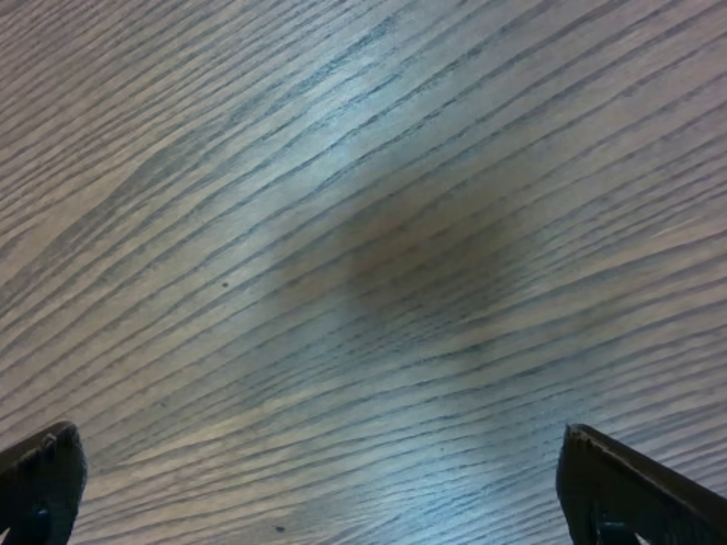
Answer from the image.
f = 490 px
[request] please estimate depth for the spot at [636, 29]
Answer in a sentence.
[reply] The spot at [636, 29] sits 182 mm from the camera.
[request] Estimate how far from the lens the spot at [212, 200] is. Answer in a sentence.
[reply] The spot at [212, 200] sits 204 mm from the camera.
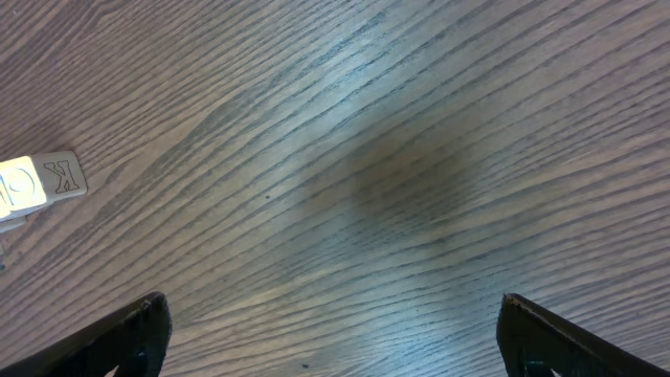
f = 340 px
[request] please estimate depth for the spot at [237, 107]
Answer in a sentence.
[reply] The spot at [237, 107] sits 207 mm from the camera.
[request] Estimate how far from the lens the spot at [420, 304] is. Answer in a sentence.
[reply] The spot at [420, 304] sits 215 mm from the camera.
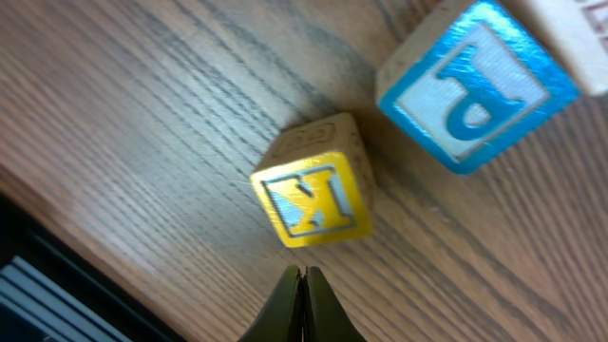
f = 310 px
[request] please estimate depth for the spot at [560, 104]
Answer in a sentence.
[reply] The spot at [560, 104] sits 64 mm from the camera.
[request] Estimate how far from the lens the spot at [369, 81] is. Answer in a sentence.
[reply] The spot at [369, 81] sits 99 mm from the camera.
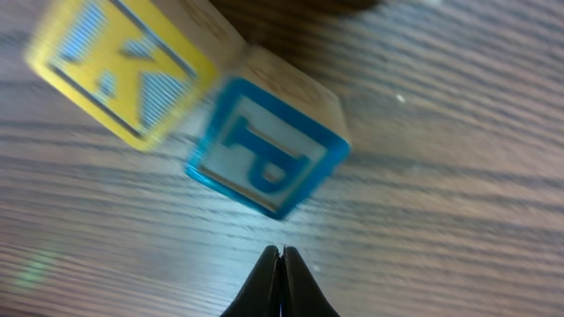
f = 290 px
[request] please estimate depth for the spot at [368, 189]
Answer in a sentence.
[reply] The spot at [368, 189] sits 106 mm from the camera.
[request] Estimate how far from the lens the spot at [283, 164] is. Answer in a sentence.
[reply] The spot at [283, 164] sits 67 mm from the camera.
